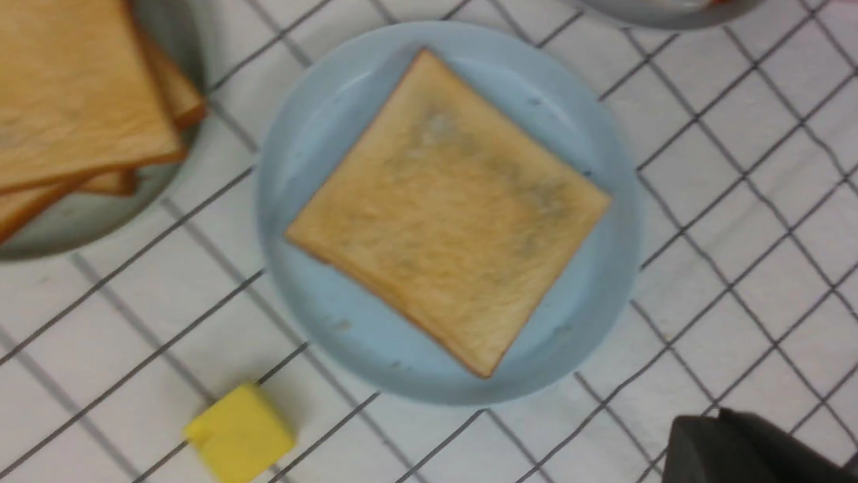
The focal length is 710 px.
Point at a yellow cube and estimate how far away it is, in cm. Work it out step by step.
Position in the image: (241, 437)
Endpoints: (205, 463), (275, 410)
Apparent size = √((275 − 205)² + (463 − 410)²) = 88 px
Actual size ≈ 3.6 cm
Distance from the camera = focal length × actual size / apparent size = 710 × 3.6 / 88 = 29.0 cm
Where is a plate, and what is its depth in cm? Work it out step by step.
Position in the image: (374, 343)
Endpoints: (287, 100), (610, 326)
Apparent size = √((610 − 287)² + (326 − 100)²) = 394 px
Actual size ≈ 18.9 cm
Distance from the camera = focal length × actual size / apparent size = 710 × 18.9 / 394 = 34.1 cm
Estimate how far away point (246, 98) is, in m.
0.34
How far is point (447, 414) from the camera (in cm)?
35.2
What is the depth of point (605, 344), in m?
0.37
